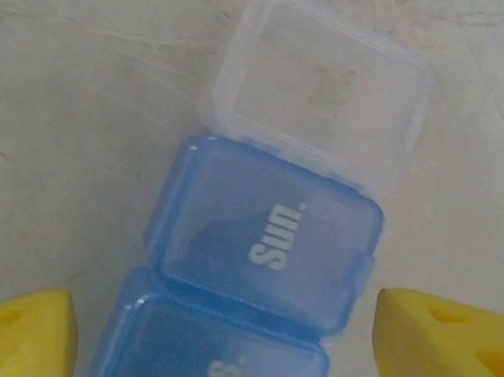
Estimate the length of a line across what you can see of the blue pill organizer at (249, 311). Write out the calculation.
Actual size ≈ 4.1 cm
Edges: (157, 207), (362, 290)
Size in the image = sqrt((362 - 157)^2 + (290 - 207)^2) = 221 px
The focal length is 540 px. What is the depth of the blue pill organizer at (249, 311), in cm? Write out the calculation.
Depth = focal length * actual size / size in the image = 540 * 4.1 / 221 = 10.0 cm
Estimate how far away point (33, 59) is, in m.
0.107
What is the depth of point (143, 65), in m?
0.113
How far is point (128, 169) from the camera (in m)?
0.112
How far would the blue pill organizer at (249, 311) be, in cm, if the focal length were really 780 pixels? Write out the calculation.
Depth = focal length * actual size / size in the image = 780 * 4.1 / 221 = 14.5 cm
